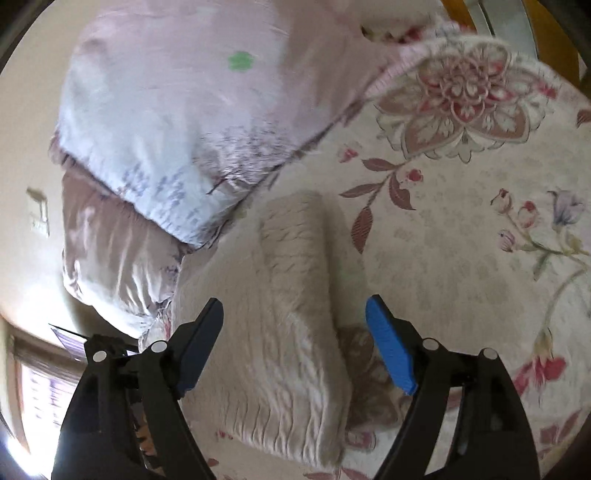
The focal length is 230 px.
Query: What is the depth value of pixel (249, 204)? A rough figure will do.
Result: The camera is 0.32 m from pixel (249, 204).
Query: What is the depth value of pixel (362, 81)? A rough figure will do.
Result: The camera is 0.20 m from pixel (362, 81).
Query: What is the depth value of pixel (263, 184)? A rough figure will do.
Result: The camera is 0.30 m from pixel (263, 184).
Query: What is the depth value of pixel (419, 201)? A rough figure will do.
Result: The camera is 0.14 m from pixel (419, 201).
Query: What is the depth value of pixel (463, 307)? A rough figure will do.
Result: The camera is 0.10 m from pixel (463, 307).
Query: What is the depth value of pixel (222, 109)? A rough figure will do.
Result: The camera is 0.20 m from pixel (222, 109).
